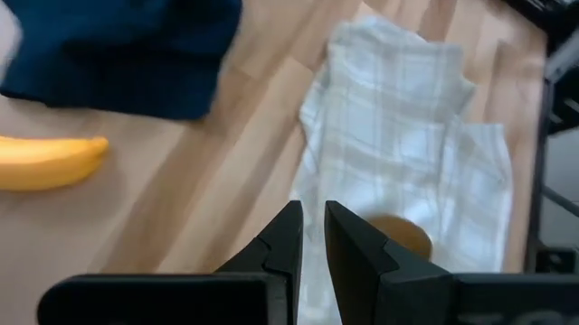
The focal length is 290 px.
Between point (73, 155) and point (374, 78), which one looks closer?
point (73, 155)

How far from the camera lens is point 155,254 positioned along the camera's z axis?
23.6cm

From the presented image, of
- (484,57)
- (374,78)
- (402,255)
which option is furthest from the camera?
(484,57)

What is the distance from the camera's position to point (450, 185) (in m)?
0.33

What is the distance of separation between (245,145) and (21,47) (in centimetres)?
18.5

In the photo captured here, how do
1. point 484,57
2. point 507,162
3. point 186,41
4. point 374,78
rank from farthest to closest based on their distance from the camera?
point 484,57 → point 507,162 → point 374,78 → point 186,41

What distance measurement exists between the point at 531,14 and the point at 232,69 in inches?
21.23

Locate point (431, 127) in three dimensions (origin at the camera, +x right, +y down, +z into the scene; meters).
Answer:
(0.163, -0.044, 0.338)

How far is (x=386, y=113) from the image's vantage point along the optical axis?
318 mm

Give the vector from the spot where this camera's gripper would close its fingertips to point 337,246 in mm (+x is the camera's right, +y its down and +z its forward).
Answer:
(4, 5, -23)

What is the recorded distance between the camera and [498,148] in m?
0.37

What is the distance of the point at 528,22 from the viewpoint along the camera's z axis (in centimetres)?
50.7

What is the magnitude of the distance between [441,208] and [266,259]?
30.2cm

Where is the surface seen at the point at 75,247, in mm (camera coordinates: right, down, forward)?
(-164, 63, 221)

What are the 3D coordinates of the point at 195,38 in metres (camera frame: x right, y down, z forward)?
(-0.090, -0.120, 0.276)

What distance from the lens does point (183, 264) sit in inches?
9.43

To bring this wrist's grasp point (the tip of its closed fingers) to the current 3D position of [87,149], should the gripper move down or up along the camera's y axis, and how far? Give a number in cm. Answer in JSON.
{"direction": "up", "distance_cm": 3.1}

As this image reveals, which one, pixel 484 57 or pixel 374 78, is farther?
pixel 484 57

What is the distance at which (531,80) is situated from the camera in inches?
18.02

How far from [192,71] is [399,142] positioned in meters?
0.22

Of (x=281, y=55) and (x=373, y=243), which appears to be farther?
(x=281, y=55)

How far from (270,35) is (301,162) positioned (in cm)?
15.4

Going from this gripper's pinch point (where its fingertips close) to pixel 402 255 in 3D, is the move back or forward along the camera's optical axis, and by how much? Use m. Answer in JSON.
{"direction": "back", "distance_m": 0.044}

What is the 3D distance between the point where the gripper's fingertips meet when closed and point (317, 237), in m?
0.16

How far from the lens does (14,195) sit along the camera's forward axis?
8.56 inches

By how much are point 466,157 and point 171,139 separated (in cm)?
33.0

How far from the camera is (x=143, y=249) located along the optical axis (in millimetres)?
234
